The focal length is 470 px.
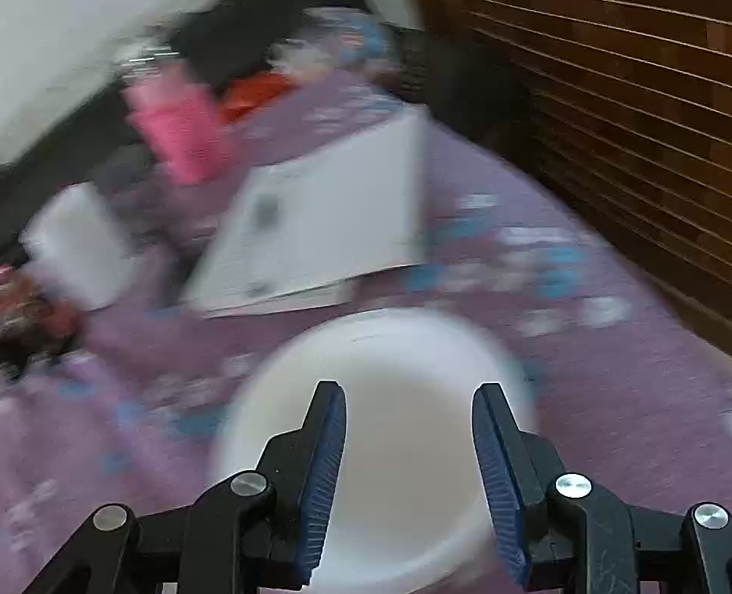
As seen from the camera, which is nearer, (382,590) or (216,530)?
(216,530)

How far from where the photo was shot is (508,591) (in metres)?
0.16

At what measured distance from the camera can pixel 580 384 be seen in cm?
19.1

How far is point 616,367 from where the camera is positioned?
188mm

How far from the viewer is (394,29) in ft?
3.53

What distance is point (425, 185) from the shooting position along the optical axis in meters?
0.32

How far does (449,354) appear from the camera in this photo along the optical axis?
8.05 inches

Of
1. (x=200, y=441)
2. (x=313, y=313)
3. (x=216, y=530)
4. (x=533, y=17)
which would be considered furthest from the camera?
(x=533, y=17)

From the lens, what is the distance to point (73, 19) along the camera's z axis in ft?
3.87

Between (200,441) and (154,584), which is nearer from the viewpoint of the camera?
(154,584)

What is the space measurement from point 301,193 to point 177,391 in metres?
0.19

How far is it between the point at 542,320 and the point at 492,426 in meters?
0.14

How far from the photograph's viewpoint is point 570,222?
0.865 feet

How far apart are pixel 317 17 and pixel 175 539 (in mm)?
1262

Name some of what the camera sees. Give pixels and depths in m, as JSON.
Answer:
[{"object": "wood-panelled wall", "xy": [679, 127], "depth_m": 0.605}]

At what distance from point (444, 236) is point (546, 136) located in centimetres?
84.6

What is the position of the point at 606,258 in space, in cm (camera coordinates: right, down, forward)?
(13.1, -2.0, 23.4)

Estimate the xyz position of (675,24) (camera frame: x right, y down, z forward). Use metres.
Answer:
(0.438, -0.390, 0.478)
